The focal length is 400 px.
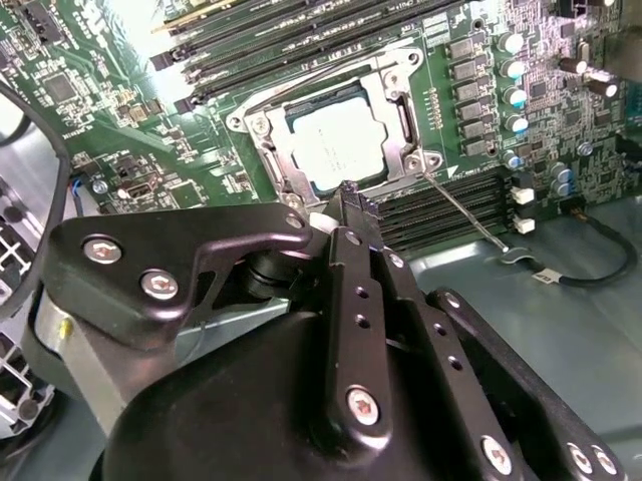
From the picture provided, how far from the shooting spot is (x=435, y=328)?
0.09 metres

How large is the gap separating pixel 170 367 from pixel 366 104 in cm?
16.2

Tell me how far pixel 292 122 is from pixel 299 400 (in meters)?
0.16

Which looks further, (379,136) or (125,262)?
(379,136)

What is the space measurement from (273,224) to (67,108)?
6.38 inches

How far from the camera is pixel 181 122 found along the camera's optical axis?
205 millimetres

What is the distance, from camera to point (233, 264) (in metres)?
0.10

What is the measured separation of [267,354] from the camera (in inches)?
2.87

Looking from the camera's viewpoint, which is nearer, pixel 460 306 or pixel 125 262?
pixel 125 262

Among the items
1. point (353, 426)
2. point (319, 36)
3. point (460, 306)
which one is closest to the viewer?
point (353, 426)

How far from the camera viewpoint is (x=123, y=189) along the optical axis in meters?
0.21

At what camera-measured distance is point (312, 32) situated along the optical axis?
0.18m

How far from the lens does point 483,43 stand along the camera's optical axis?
18.8cm

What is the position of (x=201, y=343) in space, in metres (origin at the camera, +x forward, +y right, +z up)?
(0.263, -0.078, -0.069)

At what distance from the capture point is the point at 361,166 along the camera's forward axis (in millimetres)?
213

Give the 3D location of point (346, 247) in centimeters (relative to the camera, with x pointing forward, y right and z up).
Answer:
(11.1, 0.8, -0.2)

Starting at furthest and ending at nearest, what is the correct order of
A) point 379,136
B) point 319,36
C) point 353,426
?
point 379,136
point 319,36
point 353,426

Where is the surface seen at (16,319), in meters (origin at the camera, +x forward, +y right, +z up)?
(0.228, -0.176, -0.047)

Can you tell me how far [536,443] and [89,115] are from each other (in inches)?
8.98

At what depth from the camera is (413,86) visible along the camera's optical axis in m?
0.20

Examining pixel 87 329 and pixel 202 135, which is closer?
pixel 87 329

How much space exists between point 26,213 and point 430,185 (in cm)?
24.9

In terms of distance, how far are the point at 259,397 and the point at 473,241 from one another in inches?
8.54
